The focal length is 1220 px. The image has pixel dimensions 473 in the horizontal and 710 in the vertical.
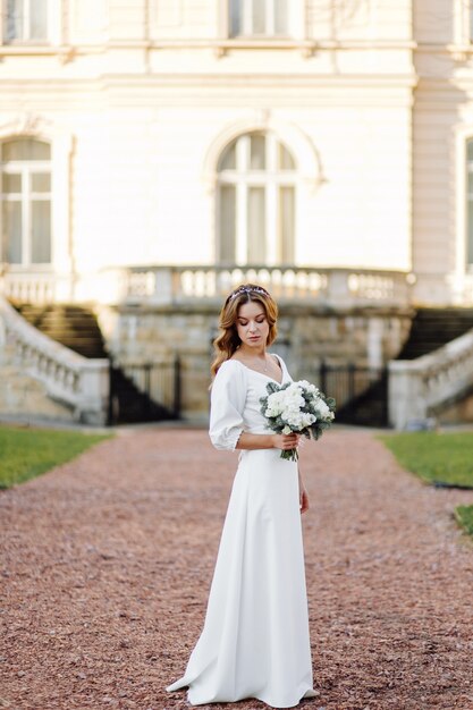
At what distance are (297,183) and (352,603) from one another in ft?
56.3

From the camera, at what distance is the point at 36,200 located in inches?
962

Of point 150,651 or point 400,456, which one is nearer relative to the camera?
point 150,651

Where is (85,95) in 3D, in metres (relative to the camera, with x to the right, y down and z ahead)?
(-2.97, -5.10, 23.95)

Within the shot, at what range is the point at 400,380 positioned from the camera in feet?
62.1

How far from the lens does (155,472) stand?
12.8 m

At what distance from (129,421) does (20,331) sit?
2.23m

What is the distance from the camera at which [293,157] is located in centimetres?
2334

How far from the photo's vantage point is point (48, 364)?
18906 mm

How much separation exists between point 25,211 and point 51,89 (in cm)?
247

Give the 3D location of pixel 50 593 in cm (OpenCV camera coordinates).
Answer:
(-106, 137, 696)

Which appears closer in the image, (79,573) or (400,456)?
(79,573)

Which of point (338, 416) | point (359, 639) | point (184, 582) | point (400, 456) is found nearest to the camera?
point (359, 639)

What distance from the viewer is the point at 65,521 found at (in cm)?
952

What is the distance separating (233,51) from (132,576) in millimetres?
17098

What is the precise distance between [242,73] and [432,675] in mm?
18819

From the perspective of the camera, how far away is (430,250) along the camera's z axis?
78.3ft

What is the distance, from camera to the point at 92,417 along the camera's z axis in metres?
18.4

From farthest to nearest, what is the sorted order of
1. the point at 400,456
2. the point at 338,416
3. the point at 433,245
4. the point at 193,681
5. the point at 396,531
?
the point at 433,245 → the point at 338,416 → the point at 400,456 → the point at 396,531 → the point at 193,681

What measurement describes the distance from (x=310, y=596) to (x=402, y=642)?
120 cm

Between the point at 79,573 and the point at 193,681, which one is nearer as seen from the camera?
the point at 193,681

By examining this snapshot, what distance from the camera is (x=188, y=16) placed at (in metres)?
23.0

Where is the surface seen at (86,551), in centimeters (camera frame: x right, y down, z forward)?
(-102, 133, 826)
